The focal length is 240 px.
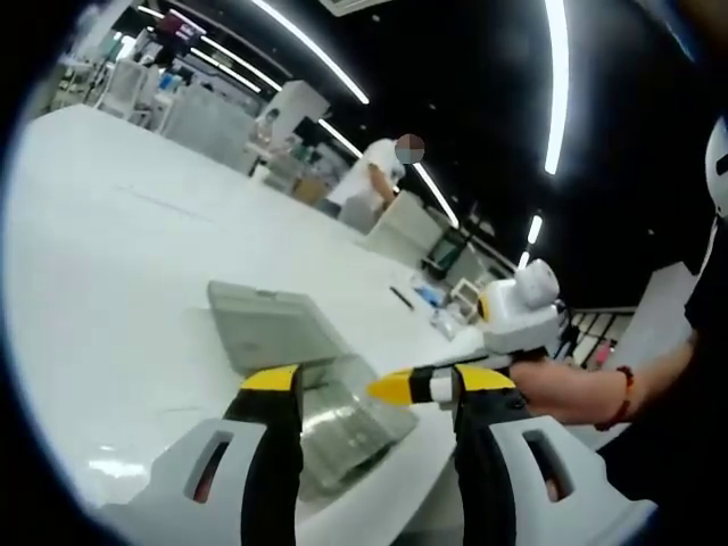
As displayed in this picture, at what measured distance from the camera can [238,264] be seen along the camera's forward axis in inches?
14.28

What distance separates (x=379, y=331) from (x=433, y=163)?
4967 millimetres

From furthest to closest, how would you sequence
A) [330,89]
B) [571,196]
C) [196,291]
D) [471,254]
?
[471,254], [330,89], [571,196], [196,291]

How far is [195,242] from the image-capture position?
31.3 centimetres

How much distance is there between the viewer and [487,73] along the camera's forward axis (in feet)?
6.120

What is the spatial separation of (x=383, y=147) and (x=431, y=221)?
61.9cm

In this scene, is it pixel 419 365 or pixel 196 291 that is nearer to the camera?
pixel 196 291

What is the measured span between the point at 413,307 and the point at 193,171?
0.854 m

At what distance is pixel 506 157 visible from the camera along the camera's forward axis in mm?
3085

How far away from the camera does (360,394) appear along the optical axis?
27.7 cm

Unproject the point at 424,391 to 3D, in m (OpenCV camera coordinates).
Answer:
(0.042, 0.107, 0.180)

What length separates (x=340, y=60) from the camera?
9.951 feet

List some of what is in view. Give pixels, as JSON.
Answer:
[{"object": "red wristband", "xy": [629, 385]}]

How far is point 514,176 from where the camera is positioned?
10.960 ft

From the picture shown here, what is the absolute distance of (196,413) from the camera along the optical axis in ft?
0.413

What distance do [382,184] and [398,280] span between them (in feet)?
2.540

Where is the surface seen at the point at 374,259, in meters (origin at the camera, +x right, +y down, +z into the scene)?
(0.003, -0.022, 1.167)

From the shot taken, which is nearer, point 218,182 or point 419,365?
point 419,365
